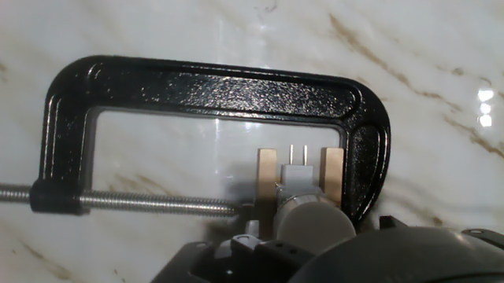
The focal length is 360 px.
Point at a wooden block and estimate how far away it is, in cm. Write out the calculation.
Position in the image: (333, 153)
Edges: (319, 175), (341, 177)
Span in pixels = sqrt((341 - 319)^2 + (177 - 175)^2) = 22 px
Real span ≈ 1.9 cm
Distance from the camera = focal length * real span / span in pixels = 360 * 1.9 / 22 = 31.1 cm
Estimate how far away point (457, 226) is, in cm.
33.1
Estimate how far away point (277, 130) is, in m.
0.32
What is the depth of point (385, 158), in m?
0.31
